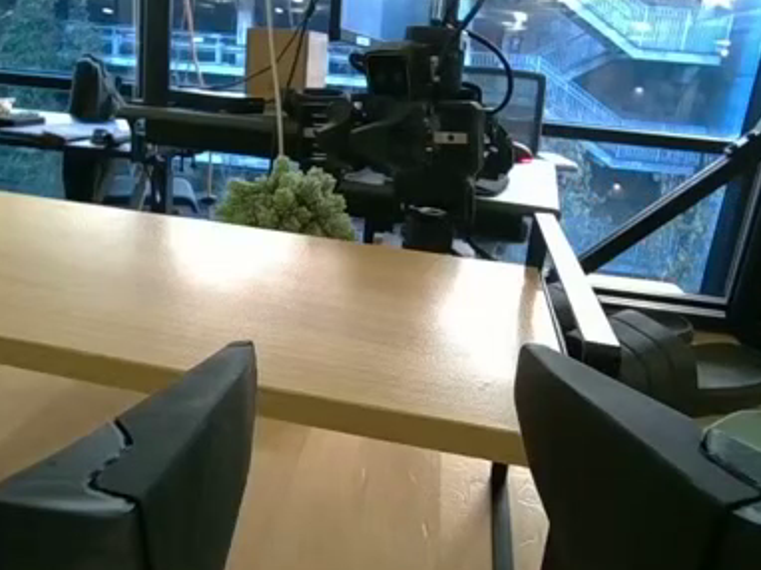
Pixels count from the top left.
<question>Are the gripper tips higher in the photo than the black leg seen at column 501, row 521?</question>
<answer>yes</answer>
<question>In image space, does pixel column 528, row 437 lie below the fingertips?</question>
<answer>yes</answer>
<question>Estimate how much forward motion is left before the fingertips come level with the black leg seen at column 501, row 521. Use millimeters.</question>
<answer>211</answer>
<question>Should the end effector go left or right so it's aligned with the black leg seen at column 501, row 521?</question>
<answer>right</answer>
